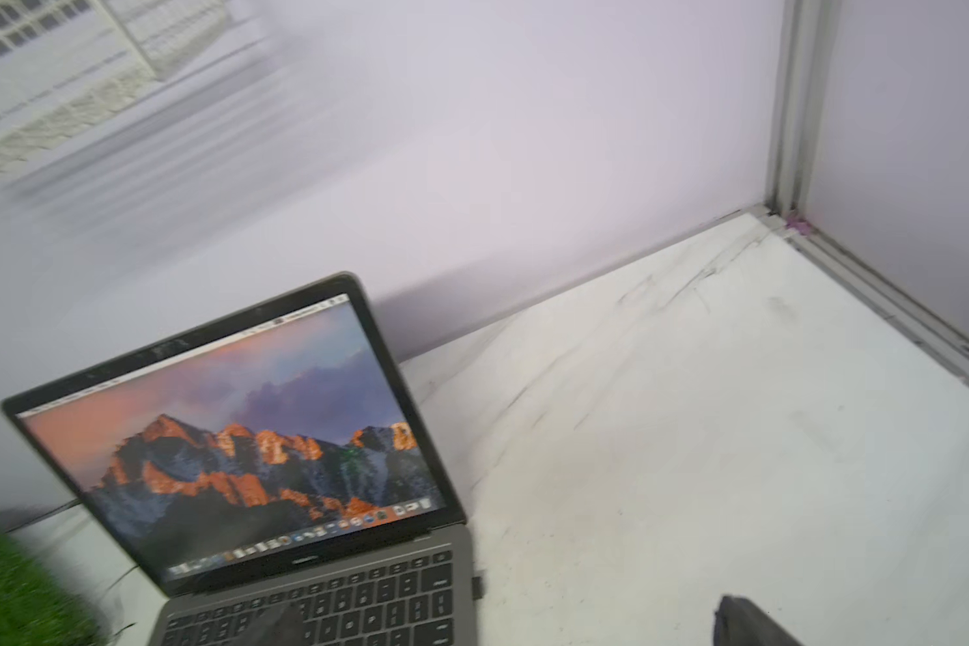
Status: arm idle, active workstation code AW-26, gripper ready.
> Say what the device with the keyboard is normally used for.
computing tasks like typing and browsing
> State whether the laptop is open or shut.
The laptop is open.
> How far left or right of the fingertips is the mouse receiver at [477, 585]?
Left by 0.022 meters
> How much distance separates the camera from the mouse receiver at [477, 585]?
About 0.328 meters
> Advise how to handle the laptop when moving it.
close it gently, then support its base
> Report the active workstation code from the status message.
AW-26
